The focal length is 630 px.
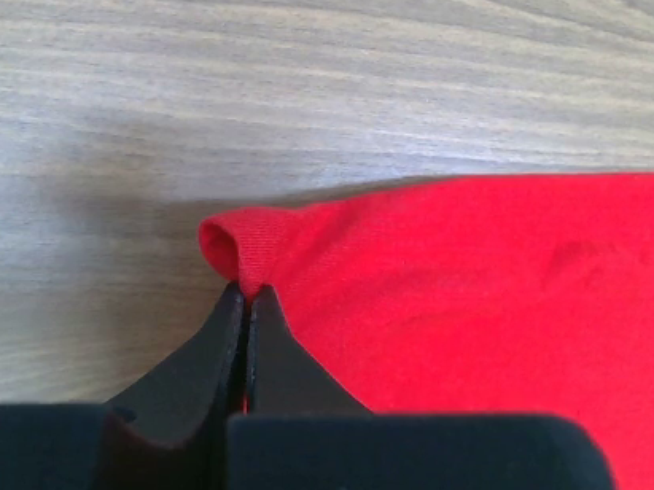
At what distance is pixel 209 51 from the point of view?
8.16 inches

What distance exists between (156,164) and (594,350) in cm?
19.1

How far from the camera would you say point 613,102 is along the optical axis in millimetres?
266

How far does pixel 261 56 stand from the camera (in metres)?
0.214

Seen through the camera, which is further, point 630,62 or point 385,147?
point 630,62

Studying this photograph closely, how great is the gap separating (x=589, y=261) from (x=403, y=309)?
3.32 inches

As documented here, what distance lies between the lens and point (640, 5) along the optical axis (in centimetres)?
26.7

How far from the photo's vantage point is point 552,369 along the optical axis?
260 millimetres

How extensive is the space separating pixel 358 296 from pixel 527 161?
9.0 centimetres

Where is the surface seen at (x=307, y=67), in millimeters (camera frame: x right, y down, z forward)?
(-7, -63, 220)

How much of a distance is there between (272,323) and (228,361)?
0.74 inches

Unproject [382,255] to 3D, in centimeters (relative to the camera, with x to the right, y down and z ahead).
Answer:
(2.0, 0.4, 22.6)

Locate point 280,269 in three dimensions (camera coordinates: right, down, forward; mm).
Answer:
(-16, 8, 209)

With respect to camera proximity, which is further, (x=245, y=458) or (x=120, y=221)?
(x=120, y=221)

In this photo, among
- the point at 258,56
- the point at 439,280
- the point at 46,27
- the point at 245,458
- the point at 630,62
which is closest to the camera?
the point at 245,458

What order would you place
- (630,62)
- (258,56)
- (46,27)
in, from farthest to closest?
(630,62) → (258,56) → (46,27)

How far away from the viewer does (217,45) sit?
208mm

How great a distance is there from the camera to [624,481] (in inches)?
10.99

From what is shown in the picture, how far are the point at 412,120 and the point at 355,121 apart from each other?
0.023 meters

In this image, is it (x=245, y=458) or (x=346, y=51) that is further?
(x=346, y=51)

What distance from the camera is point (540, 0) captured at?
25.0cm

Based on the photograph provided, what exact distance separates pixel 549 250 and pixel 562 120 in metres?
0.054

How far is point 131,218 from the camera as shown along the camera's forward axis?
202mm
